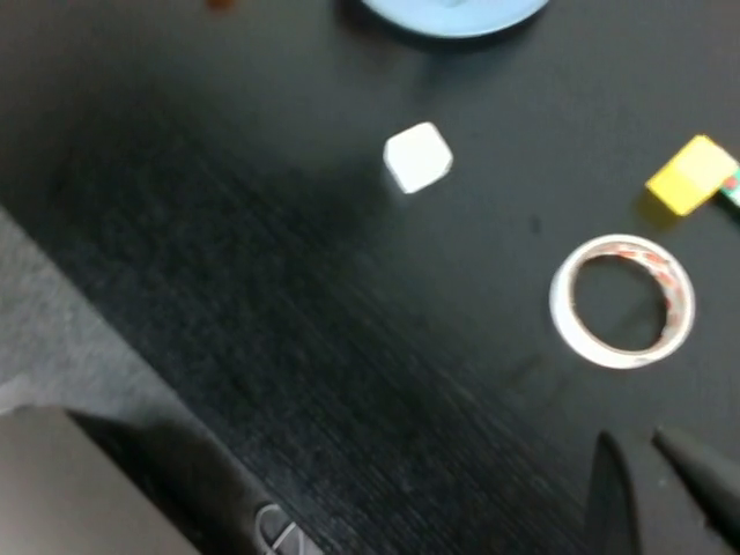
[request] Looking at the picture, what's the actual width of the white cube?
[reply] 43 millimetres.
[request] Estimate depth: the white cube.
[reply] 498 millimetres.
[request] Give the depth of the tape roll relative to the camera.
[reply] 499 millimetres.
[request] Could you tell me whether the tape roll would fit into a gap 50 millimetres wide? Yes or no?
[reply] No.
